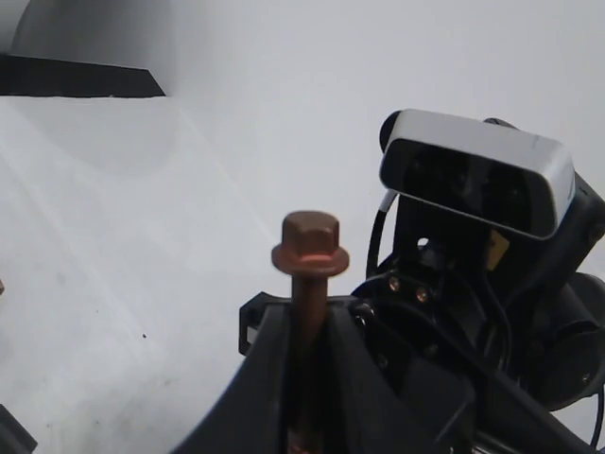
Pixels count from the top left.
Comparing how far the surface at (392, 426) and the surface at (561, 112) are from the camera, the farther is the surface at (561, 112).
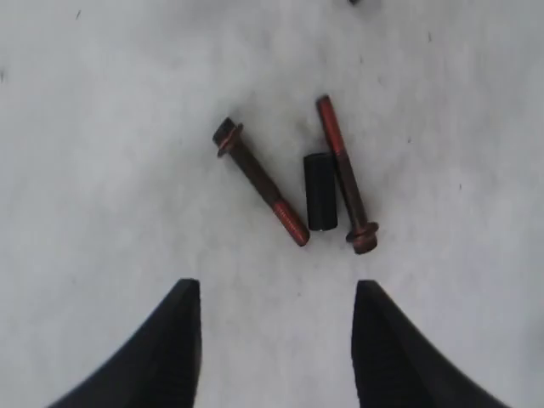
Comparing how far the surface at (90, 381) and the surface at (218, 239) are from the camera, the farther is the surface at (218, 239).
